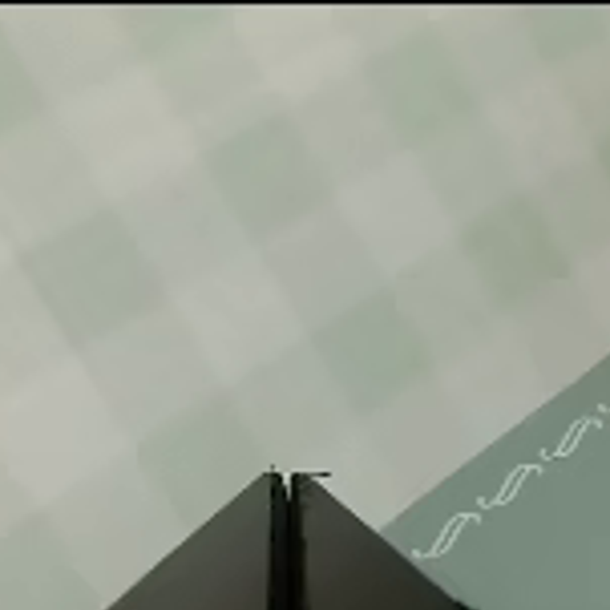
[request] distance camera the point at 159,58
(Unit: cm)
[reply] Relative to the camera, the point at 159,58 sits at a depth of 36.4cm.
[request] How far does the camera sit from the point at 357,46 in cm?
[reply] The camera sees the point at 357,46 at a depth of 39.2cm.
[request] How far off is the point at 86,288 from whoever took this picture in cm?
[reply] The point at 86,288 is at a depth of 34.3cm.
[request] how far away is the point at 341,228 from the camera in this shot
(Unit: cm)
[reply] From where the picture was taken, the point at 341,228 is about 37.9cm away.
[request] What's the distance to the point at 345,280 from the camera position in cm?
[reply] The range from the camera to the point at 345,280 is 37.7cm.
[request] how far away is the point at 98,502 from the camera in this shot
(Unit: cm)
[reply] Along the camera's viewing axis, the point at 98,502 is 33.4cm out.
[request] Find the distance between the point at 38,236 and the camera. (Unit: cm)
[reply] Seen from the camera, the point at 38,236 lies at a depth of 34.0cm.
